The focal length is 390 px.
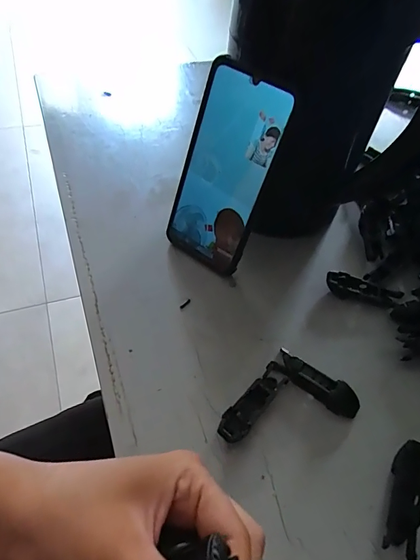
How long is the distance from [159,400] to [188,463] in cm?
11.4

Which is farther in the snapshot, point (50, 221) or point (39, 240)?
point (50, 221)

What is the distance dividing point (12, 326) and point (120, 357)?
2.483 ft

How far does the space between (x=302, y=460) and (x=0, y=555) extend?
18.9cm

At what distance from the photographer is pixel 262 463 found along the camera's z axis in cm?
27.7

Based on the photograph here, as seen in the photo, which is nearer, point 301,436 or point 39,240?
point 301,436

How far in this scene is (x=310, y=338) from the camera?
1.131 ft

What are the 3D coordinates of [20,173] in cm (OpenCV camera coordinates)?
(-63.6, -35.6, 132.3)

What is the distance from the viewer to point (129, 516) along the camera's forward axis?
0.169 m

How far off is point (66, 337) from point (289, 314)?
0.708m

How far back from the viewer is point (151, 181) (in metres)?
0.452

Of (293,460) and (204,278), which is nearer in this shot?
(293,460)

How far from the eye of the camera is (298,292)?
14.57 inches

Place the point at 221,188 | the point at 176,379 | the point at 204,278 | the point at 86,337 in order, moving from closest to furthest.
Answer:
1. the point at 176,379
2. the point at 221,188
3. the point at 204,278
4. the point at 86,337

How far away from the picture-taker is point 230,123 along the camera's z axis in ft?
1.010

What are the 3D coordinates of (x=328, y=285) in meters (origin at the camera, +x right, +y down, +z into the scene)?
(0.110, 0.005, 0.366)

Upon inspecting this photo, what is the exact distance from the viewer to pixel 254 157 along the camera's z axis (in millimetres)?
310

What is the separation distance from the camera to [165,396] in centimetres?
30.2

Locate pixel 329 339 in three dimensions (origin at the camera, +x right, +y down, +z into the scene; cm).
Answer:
(10.4, 5.2, 34.6)

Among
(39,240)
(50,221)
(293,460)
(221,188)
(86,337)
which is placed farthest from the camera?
(50,221)

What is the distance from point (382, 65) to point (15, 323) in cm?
93.8

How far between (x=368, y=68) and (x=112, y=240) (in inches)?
10.14

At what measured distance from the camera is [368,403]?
0.314 meters
